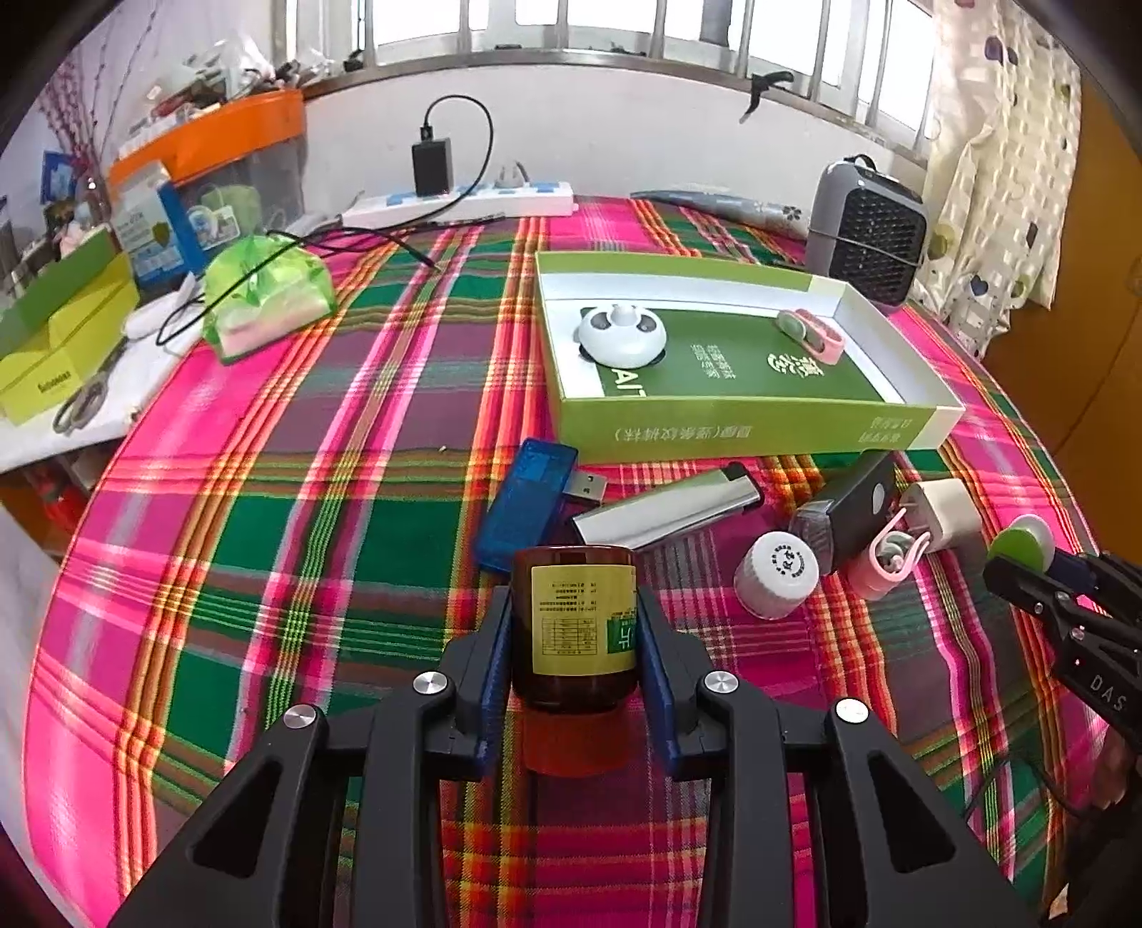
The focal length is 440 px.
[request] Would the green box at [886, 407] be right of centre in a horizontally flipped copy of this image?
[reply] no
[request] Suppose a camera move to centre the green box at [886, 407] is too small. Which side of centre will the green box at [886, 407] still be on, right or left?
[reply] right
